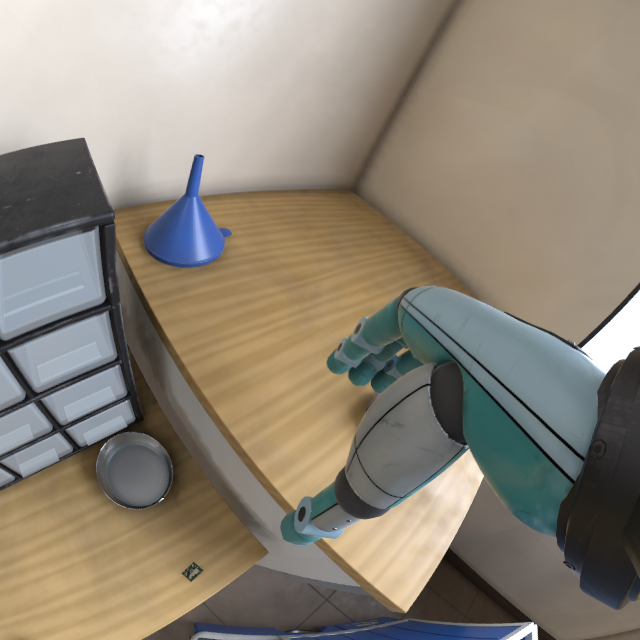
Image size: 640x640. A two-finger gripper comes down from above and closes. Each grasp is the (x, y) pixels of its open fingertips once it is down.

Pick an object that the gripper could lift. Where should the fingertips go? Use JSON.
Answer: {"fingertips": [[179, 178], [201, 185]]}

